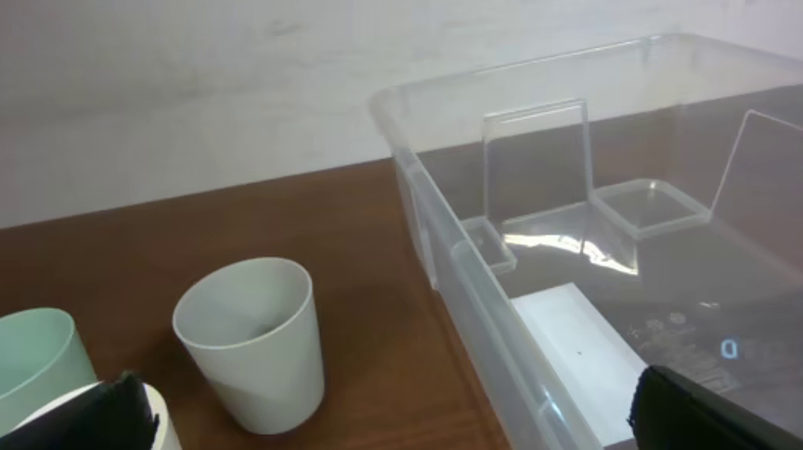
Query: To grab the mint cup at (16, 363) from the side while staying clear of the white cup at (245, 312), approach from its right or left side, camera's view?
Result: left
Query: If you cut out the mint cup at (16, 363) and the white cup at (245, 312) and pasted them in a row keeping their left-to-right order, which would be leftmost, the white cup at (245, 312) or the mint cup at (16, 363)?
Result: the mint cup
